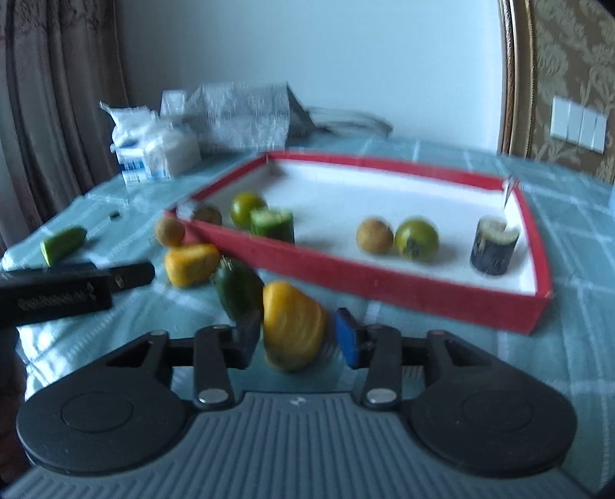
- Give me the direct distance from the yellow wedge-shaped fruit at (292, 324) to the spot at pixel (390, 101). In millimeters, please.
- About 667 millimeters apart.
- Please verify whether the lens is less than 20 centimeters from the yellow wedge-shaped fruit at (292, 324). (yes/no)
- Yes.
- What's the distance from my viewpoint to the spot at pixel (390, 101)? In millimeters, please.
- Its depth is about 614 millimeters.
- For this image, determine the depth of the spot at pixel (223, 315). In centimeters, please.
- Close to 18.4 centimeters.
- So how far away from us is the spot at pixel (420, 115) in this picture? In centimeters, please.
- Estimated at 60.2 centimeters.
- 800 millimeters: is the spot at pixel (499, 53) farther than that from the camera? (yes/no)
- No.
